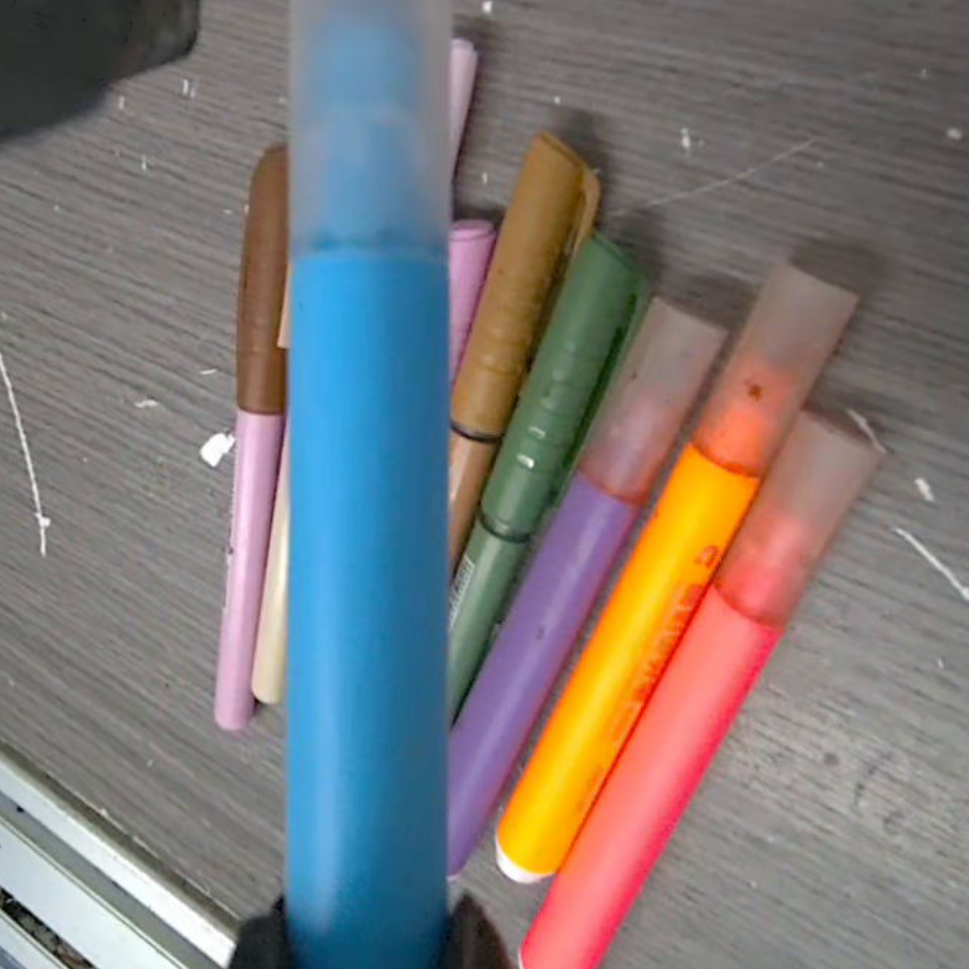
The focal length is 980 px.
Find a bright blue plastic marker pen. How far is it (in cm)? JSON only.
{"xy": [353, 915], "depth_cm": 8.4}
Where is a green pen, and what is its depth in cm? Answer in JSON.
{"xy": [606, 293], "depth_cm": 18.9}
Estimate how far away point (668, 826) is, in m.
0.199
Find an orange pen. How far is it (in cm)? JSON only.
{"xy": [801, 311], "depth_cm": 17.5}
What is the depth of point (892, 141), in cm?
17.5
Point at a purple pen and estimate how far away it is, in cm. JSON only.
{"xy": [646, 403], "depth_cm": 18.9}
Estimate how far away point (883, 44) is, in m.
0.174
